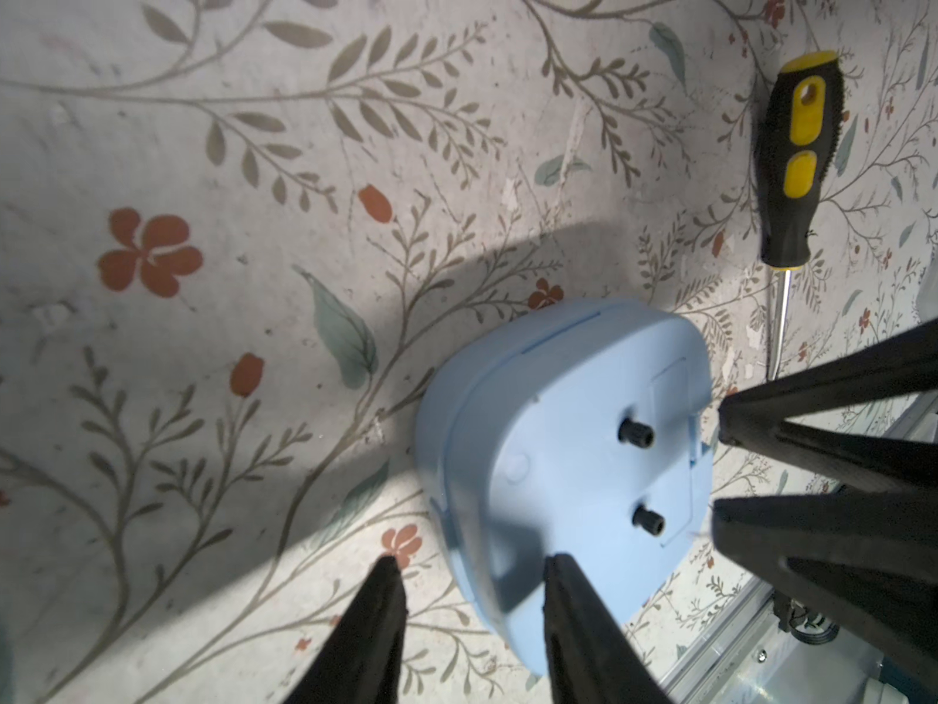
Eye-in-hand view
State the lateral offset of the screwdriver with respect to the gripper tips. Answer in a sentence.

I need to move sideways to line up with the screwdriver, and the move is 5.3in right.

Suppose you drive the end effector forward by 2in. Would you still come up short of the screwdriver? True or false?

True.

